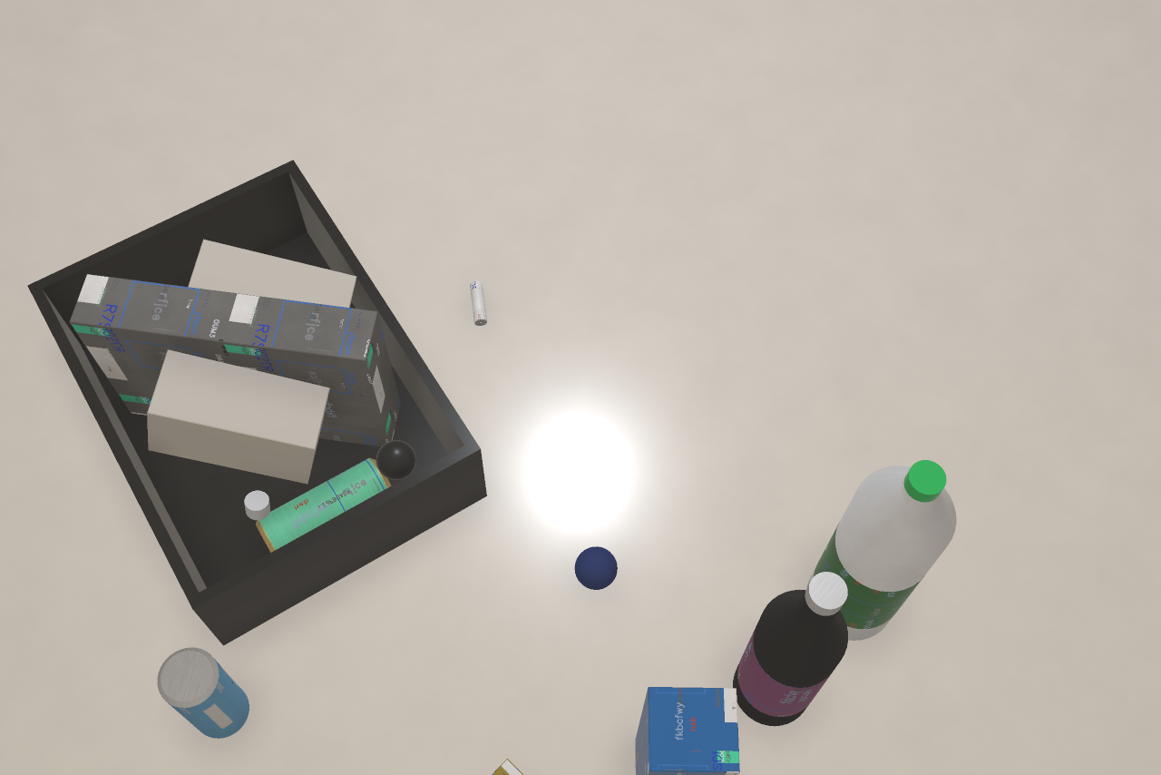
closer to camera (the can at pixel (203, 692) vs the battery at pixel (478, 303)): The can
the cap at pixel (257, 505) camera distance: 128 cm
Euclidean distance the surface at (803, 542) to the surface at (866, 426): 15 cm
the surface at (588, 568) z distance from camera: 128 cm
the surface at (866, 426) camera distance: 140 cm
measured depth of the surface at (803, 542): 134 cm
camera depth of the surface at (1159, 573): 133 cm
